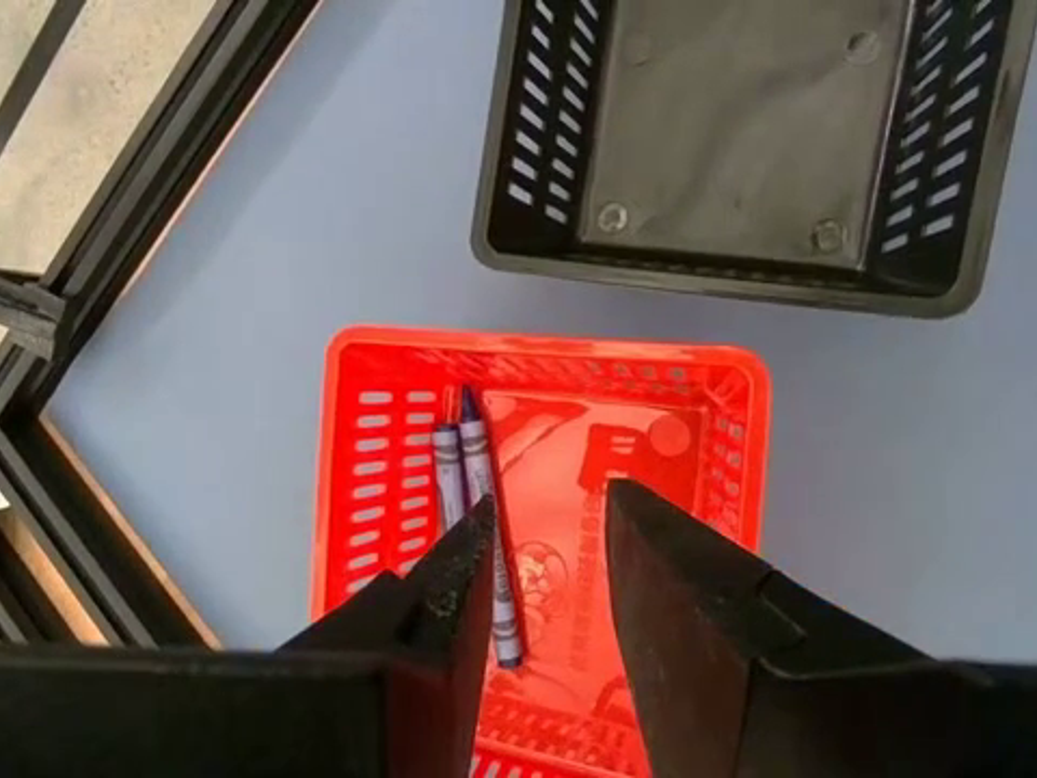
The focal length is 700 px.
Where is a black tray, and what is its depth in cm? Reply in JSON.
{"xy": [746, 130], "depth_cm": 20.5}
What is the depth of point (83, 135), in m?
1.363
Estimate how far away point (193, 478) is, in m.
0.285
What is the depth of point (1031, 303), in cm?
18.3
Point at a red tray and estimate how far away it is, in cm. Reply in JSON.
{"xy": [418, 433], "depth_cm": 23.0}
